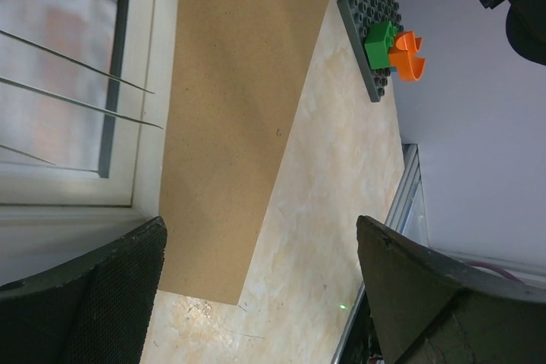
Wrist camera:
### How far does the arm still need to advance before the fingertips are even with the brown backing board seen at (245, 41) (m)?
0.109 m

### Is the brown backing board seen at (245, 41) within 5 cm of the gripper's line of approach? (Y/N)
Y

